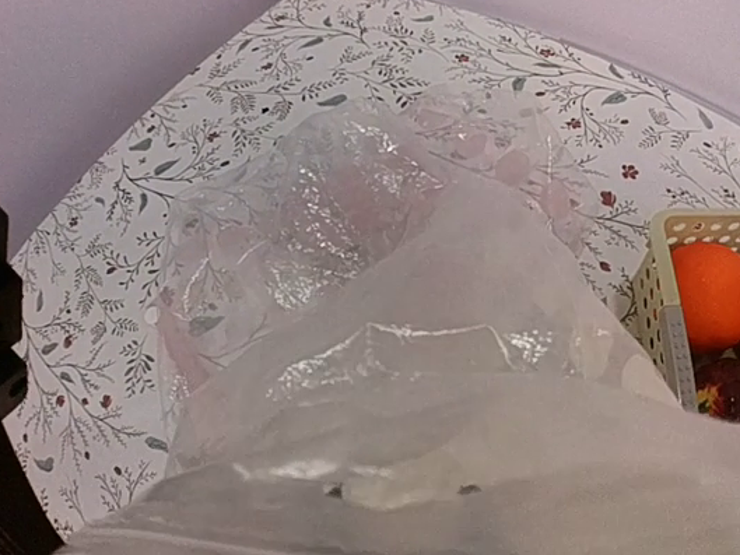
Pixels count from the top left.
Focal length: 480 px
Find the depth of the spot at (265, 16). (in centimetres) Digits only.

56.9

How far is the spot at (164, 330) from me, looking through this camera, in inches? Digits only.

14.5

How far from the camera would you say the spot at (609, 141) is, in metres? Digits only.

0.382

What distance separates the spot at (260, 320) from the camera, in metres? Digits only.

0.359

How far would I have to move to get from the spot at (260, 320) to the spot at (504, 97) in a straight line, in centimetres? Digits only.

30.4

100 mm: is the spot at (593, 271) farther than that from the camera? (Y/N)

Y

